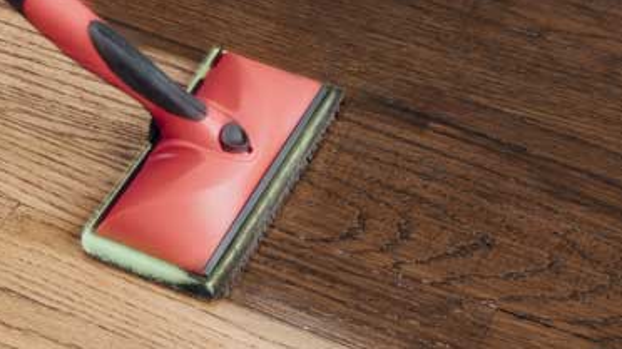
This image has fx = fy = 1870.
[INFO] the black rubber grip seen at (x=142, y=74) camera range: 5.1 feet.
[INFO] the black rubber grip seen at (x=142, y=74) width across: 0.1 feet.
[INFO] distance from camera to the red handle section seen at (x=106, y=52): 5.1 feet.
